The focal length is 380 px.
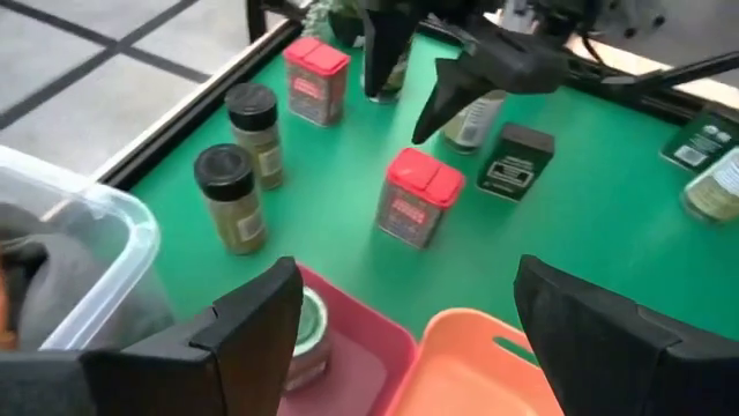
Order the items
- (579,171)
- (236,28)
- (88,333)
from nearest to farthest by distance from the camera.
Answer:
(88,333) → (579,171) → (236,28)

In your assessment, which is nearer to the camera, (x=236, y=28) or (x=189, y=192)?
(x=189, y=192)

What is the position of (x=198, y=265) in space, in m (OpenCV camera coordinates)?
(-0.163, 0.050, 0.347)

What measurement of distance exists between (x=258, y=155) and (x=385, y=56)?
155mm

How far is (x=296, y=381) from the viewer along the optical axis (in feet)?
0.83

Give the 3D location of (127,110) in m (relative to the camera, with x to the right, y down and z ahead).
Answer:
(-1.056, -0.435, 1.593)

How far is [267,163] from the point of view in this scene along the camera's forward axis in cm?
37.4

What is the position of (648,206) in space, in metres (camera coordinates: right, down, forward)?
(0.348, -0.007, 0.468)

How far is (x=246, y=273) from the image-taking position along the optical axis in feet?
1.15

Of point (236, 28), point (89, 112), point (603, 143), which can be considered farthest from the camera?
point (236, 28)

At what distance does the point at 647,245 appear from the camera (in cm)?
43.2

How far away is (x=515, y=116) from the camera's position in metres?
0.54

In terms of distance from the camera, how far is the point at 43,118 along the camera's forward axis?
1511 mm

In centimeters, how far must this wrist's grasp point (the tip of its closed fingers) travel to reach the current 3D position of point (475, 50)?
14.9

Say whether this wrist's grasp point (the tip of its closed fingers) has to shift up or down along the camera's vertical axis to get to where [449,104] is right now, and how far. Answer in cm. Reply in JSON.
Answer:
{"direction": "up", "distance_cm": 9.0}

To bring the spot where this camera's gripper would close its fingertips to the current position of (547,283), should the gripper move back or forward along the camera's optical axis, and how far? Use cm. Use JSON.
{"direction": "back", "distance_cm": 2.3}

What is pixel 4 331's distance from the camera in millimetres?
184

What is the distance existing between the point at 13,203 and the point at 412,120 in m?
0.41

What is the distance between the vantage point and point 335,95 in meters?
0.44

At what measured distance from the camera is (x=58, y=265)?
19.3 cm

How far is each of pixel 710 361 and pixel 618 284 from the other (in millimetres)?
411

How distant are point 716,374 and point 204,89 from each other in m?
0.52

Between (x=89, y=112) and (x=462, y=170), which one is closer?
(x=462, y=170)

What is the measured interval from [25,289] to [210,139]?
0.27m

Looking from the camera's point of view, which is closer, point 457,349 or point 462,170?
point 457,349

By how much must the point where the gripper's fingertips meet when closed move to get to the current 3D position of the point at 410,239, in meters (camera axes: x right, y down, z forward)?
(0.028, 0.010, 0.272)

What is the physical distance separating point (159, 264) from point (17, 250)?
0.462ft
